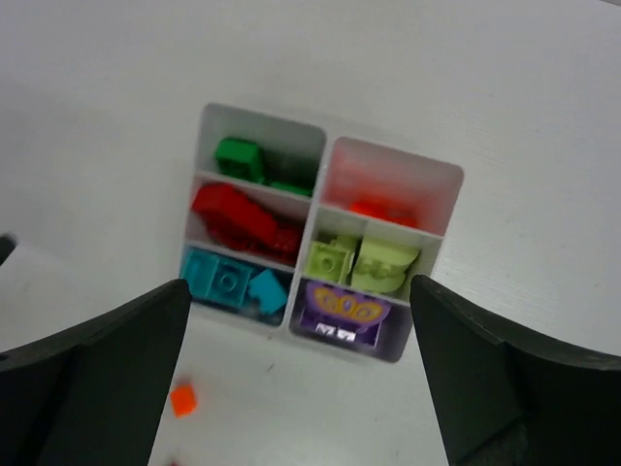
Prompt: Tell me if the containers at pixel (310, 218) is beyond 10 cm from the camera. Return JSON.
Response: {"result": true}

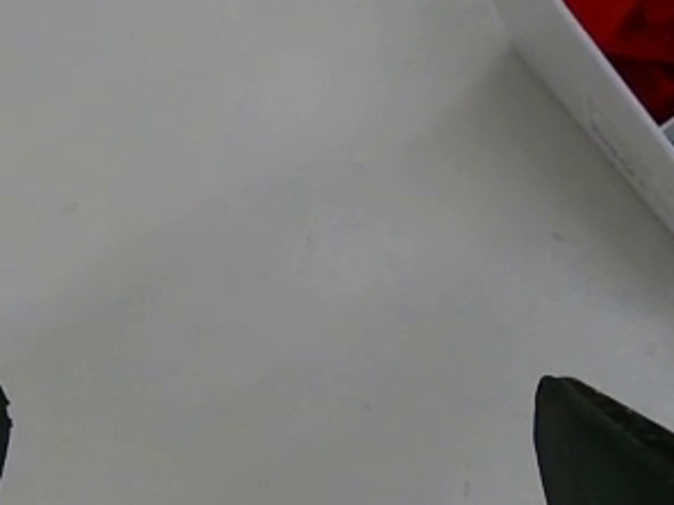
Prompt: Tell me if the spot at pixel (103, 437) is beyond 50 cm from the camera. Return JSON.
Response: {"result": false}

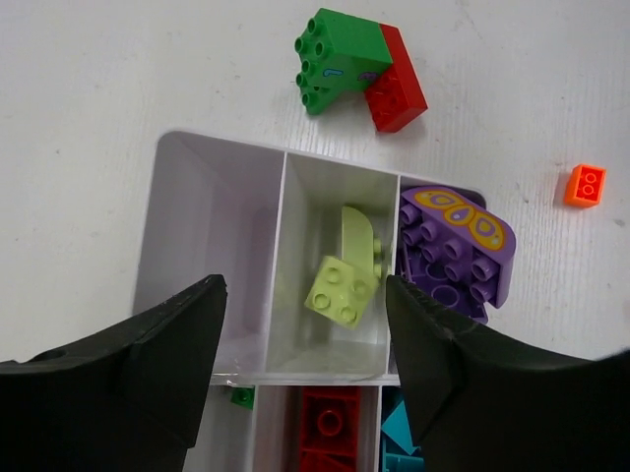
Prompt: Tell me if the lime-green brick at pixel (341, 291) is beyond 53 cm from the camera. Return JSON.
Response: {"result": false}

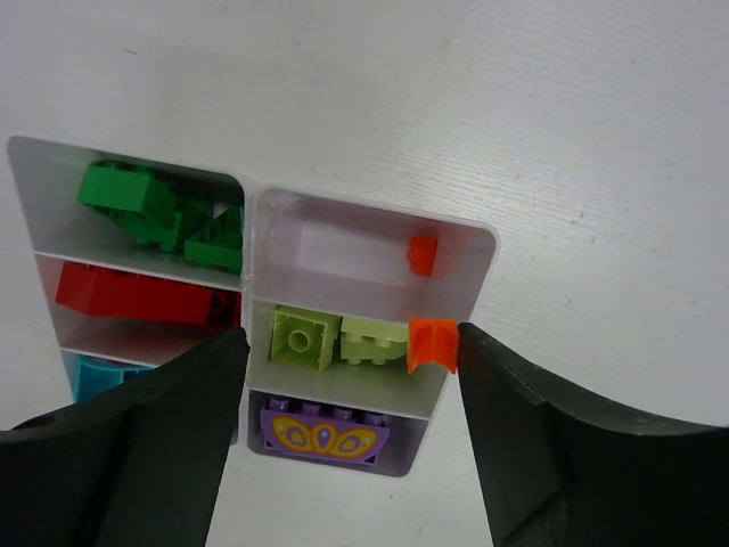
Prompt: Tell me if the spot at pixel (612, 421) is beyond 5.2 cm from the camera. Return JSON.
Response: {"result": true}

